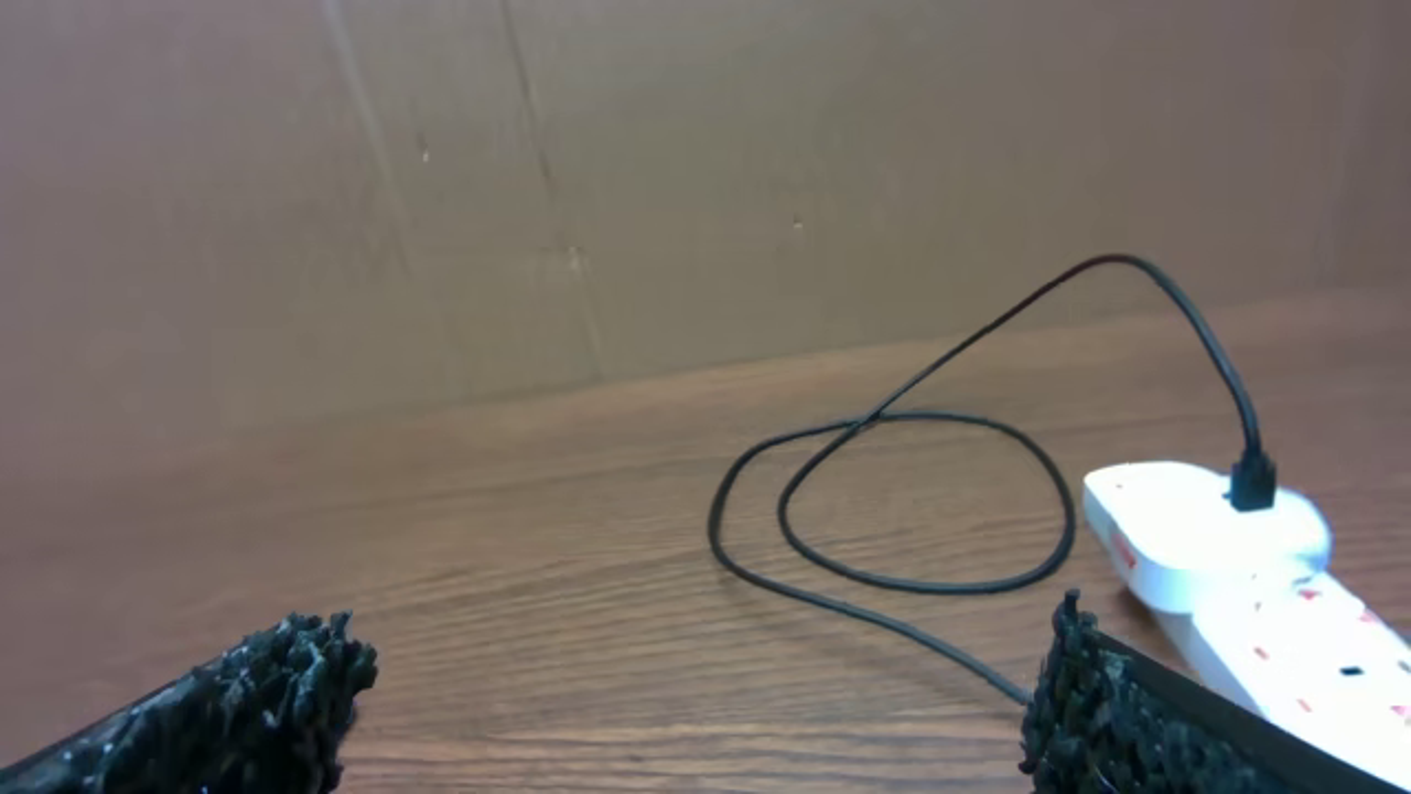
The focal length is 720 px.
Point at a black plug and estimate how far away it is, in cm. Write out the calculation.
Location: (1251, 475)
Endpoints: (1252, 448), (1252, 508)
Apparent span = 508 - 448 = 60 px
Real span ≈ 2.4 cm
Depth = focal length · real span / apparent span = 720 · 2.4 / 60 = 28.8 cm
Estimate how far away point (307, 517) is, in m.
0.529
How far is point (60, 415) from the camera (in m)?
0.726
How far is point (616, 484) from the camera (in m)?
0.492
